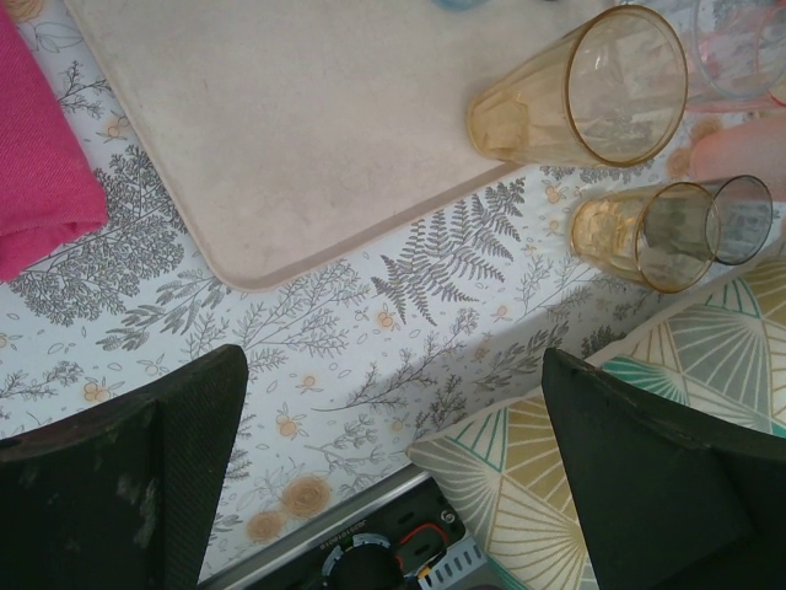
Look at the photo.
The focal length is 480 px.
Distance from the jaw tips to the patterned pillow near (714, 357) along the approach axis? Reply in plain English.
Projected onto the approach axis, the distance from the fingertips to the patterned pillow near (714, 357) comes to 12.0 cm.
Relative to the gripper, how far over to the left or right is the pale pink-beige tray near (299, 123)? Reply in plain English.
Seen from the wrist camera, the pale pink-beige tray is offset from the fingertips by 6.8 cm to the left.
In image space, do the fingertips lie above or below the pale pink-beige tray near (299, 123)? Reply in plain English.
In the shot, the fingertips are below the pale pink-beige tray near (299, 123).
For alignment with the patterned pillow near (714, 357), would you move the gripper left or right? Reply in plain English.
With respect to the fingers, the patterned pillow near (714, 357) is located on the right.
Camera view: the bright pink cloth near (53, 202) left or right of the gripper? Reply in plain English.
The side of the gripper that the bright pink cloth is on is the left.
